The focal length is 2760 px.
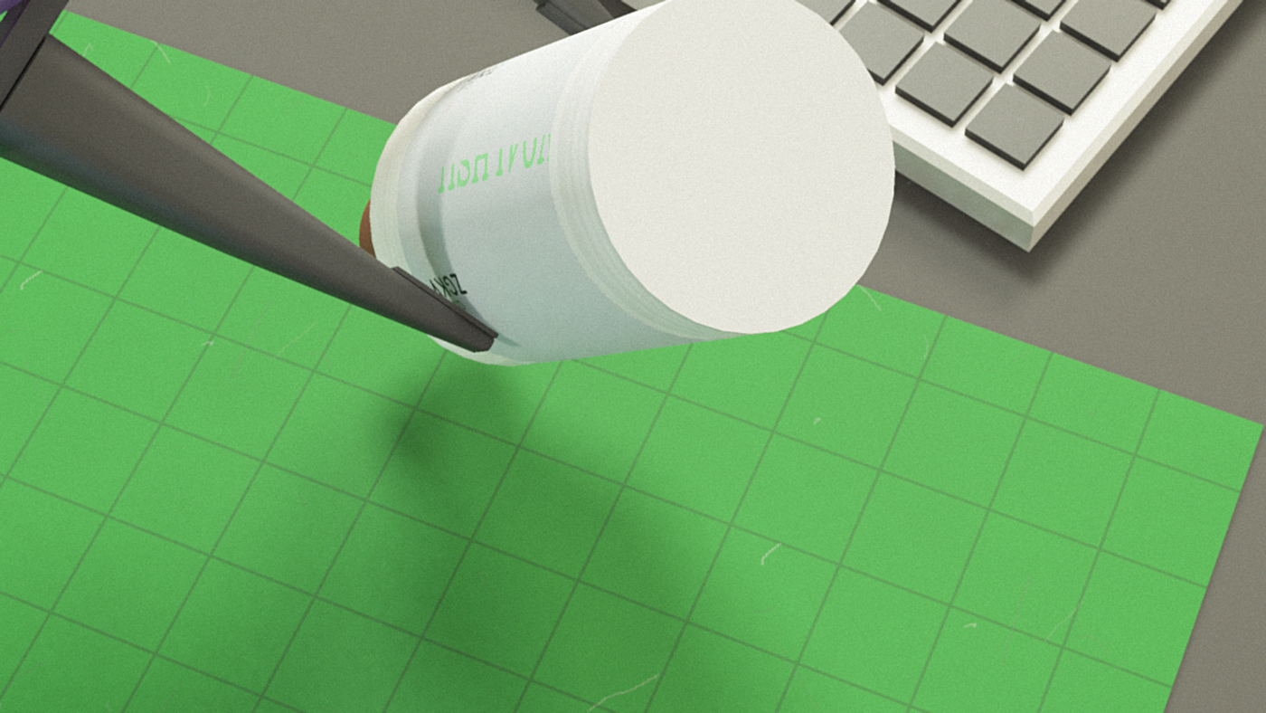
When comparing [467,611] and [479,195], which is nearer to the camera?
[479,195]

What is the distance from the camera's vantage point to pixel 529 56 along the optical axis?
1.636ft

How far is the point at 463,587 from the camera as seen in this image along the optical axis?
1.882 feet

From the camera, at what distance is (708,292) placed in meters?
0.455

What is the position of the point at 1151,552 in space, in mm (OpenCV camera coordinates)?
(108, 41, 577)

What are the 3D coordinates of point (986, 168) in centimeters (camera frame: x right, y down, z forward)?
(7.8, -4.2, 61.2)

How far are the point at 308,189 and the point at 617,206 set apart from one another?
0.192 meters

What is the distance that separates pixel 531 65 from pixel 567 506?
12.7 centimetres

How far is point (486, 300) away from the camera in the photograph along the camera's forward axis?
1.644ft

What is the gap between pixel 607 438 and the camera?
0.592 meters

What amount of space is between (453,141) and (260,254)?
0.134 feet

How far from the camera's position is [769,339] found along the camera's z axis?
23.80 inches

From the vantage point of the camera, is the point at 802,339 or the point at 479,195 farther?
the point at 802,339

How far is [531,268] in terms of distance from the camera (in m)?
0.477

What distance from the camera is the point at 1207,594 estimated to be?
57.3 centimetres
